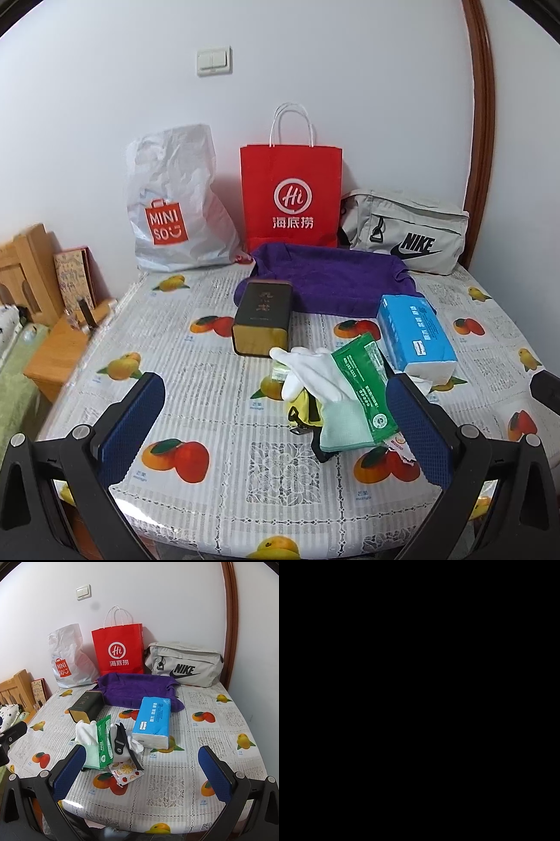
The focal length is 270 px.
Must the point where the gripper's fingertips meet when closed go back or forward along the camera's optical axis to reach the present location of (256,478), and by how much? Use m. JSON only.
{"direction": "forward", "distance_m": 0.097}

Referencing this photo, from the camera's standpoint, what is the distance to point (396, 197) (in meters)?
0.58

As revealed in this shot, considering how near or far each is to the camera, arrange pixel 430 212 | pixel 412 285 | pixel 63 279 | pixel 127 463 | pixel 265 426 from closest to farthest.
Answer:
pixel 127 463, pixel 265 426, pixel 412 285, pixel 430 212, pixel 63 279

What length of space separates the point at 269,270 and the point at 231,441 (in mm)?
393

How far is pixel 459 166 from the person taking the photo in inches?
26.03

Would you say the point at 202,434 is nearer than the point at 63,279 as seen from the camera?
Yes

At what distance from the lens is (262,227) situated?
24.85 inches

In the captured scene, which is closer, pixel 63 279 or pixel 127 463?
pixel 127 463

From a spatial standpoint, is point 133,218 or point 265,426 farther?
point 133,218

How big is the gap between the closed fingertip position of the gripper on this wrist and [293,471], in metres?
0.19

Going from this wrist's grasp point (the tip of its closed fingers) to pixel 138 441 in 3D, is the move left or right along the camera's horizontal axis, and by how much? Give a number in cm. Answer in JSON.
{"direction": "left", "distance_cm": 5.0}

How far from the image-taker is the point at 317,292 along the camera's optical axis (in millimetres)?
523

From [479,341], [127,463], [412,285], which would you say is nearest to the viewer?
[127,463]

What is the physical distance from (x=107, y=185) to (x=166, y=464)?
0.75 meters

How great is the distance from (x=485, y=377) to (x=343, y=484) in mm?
303

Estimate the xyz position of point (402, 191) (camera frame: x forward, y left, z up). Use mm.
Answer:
(633, -330, 242)

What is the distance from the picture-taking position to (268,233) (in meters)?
0.64

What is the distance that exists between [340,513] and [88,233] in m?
0.95

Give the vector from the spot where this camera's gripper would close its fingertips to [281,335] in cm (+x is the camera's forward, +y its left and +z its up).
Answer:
(23.0, -0.4, -3.2)

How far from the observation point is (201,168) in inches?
19.16

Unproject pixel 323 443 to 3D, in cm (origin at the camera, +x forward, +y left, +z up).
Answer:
(24.5, -4.8, -17.5)

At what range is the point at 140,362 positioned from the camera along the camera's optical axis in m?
0.36

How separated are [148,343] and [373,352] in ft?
1.15

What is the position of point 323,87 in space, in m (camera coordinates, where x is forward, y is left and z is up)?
(0.554, -0.116, 0.511)

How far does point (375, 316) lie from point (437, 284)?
250mm

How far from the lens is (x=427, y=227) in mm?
582

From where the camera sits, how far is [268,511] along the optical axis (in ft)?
0.63
